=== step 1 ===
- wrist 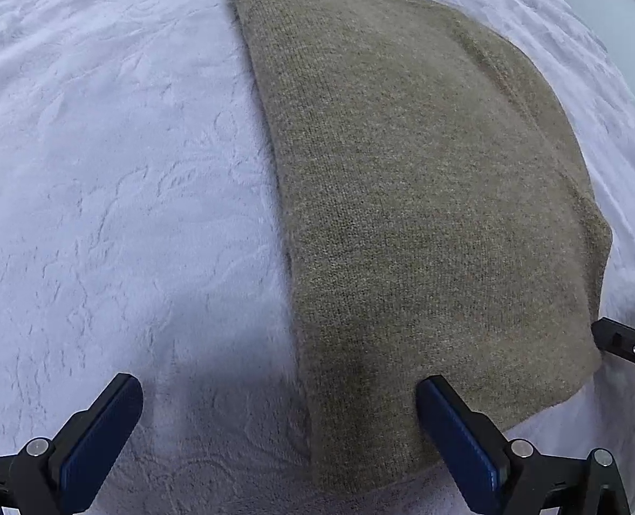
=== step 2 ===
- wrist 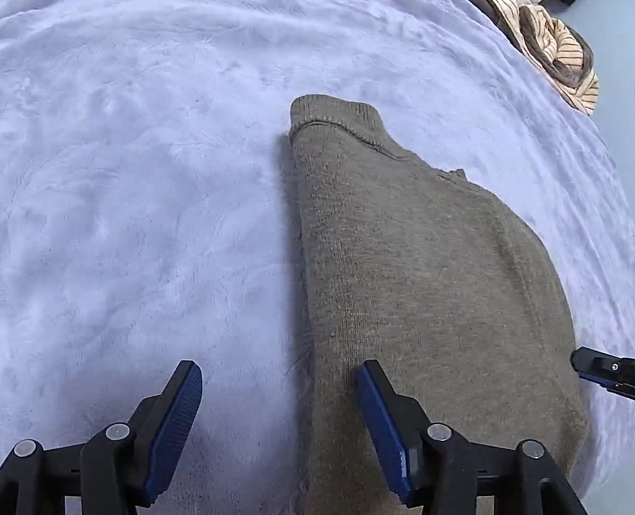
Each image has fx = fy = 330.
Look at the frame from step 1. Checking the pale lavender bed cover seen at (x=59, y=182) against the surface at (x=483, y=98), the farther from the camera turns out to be the surface at (x=483, y=98).
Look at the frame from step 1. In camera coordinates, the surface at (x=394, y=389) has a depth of 111 millimeters.
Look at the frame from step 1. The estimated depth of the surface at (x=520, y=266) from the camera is 140 millimeters.
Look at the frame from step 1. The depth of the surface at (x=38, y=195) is 108 millimeters.
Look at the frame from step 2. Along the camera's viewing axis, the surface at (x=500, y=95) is 345 millimeters out.
